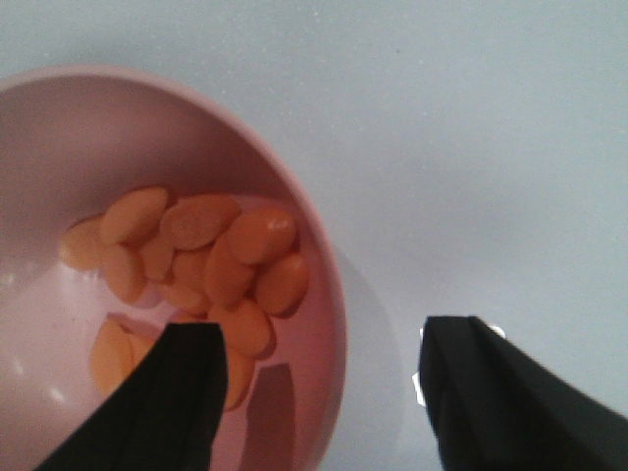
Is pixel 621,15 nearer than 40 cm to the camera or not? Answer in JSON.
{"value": true}
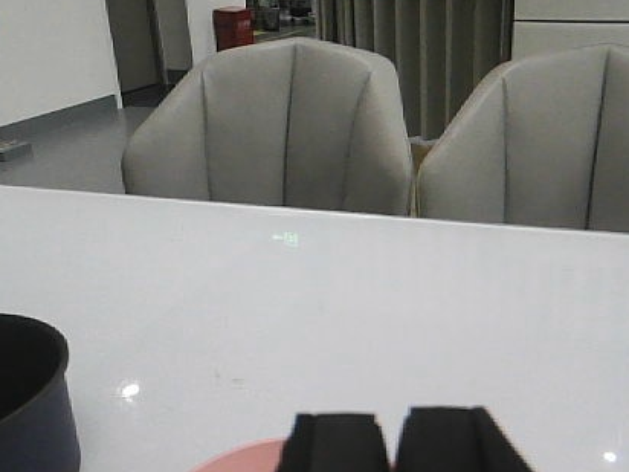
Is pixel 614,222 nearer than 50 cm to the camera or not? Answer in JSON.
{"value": false}
